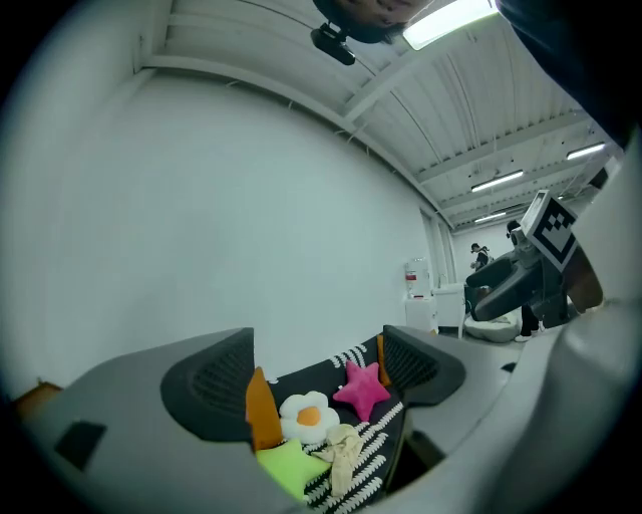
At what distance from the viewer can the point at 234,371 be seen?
0.057 meters

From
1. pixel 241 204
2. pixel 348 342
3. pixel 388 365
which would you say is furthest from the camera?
pixel 348 342

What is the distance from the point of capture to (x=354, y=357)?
37.78 inches

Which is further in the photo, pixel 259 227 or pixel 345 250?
pixel 345 250

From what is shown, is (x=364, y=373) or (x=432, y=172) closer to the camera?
(x=364, y=373)

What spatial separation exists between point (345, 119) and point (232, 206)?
62.27 inches

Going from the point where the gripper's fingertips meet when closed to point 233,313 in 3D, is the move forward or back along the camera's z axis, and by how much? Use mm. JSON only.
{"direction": "forward", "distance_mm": 553}

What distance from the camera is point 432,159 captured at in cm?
199.2

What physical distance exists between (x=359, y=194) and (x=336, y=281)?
1019mm

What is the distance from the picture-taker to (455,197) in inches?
114.24

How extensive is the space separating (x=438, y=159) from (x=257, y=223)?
304.9 centimetres

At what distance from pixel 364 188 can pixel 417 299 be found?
142.8cm

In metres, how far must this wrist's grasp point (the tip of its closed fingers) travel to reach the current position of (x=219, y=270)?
0.768

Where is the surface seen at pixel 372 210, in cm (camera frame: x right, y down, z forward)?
(58.2, -50.4, 161.2)

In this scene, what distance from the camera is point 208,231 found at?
2.233 ft

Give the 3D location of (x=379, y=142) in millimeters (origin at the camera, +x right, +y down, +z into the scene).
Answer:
(837, -1613, 1777)

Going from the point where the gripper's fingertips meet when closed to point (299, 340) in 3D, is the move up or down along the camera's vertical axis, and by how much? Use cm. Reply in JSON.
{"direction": "down", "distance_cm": 45.7}

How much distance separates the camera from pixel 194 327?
0.536 meters

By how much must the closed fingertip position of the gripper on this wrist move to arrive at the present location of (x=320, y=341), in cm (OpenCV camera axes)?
(-1.1, 50.8, 78.5)

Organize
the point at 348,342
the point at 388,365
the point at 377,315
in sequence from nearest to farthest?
the point at 388,365 → the point at 348,342 → the point at 377,315

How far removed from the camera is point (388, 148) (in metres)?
1.875

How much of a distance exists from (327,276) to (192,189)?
101.8 cm

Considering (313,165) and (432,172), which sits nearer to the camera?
(313,165)

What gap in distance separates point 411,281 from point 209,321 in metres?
1.920

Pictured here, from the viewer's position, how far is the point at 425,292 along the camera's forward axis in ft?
4.871

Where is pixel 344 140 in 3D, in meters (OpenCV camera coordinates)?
(0.309, -1.506, 1.684)

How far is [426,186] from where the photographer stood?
2607 mm
